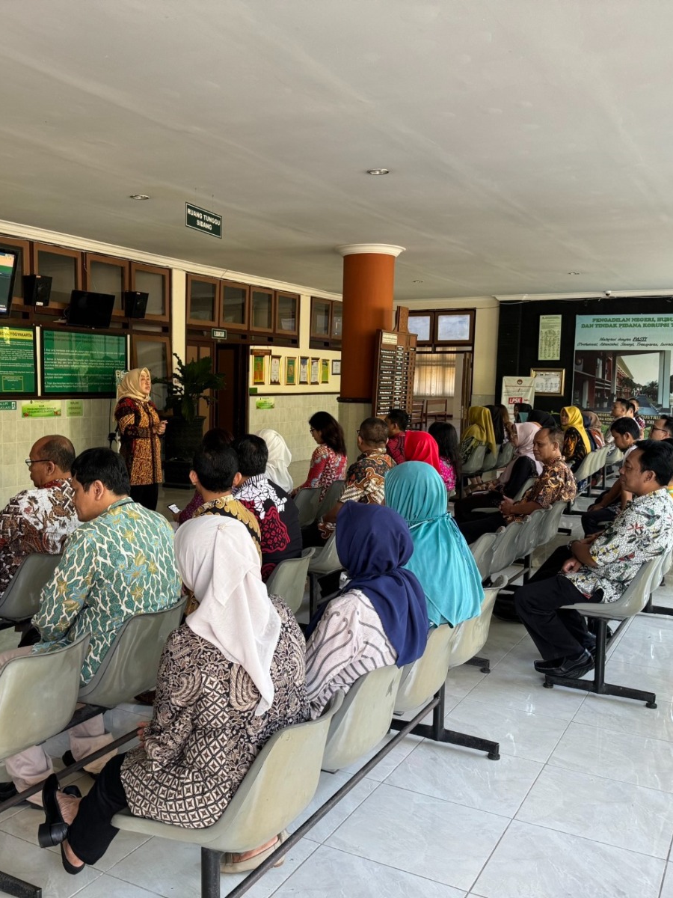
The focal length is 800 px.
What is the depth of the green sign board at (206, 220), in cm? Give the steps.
Edges: (185, 213), (222, 229)
Physical size ≈ 31.4 cm
Size in pixels = sqrt((222 - 185)^2 + (229 - 213)^2) = 40 px
Depth = focal length * physical size / size in pixels = 800 * 31.4 / 40 = 628.0 cm
